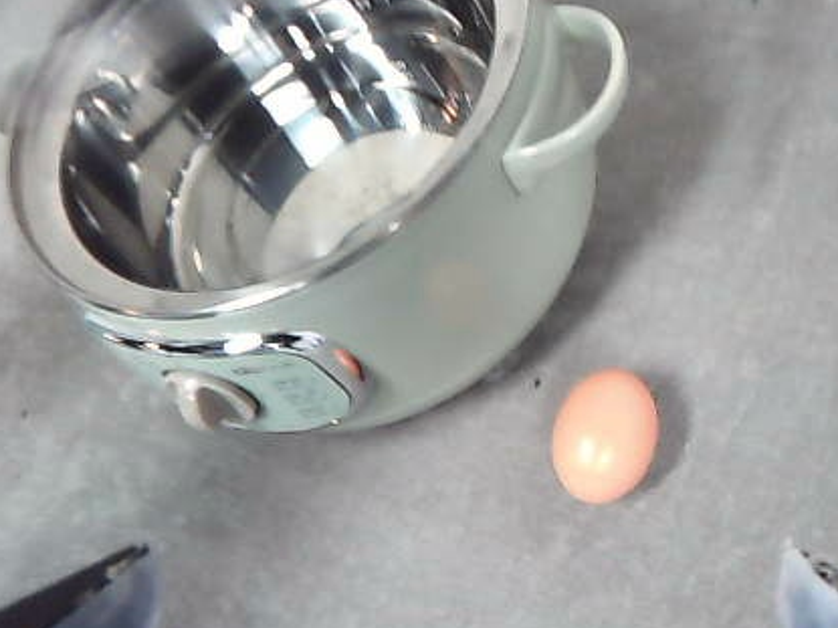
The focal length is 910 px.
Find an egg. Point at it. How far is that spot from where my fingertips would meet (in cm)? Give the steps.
Where the fingertips would meet: pixel (487, 570), depth ≈ 13.4 cm
Egg: pixel (604, 427), depth ≈ 36.5 cm
Ahead = object depth − fingertip depth = 36.5 − 13.4 = 23.1 cm
Right of the fingertips ≈ 4.7 cm
Down from the fingertips ≈ -1.3 cm
Straight-line distance = √(ahead² + right² + down²) = √(23.1² + 4.7² + (-1.3)²) = 23.6 cm
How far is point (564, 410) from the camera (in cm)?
37.9
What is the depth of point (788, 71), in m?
0.445
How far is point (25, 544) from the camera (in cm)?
47.6
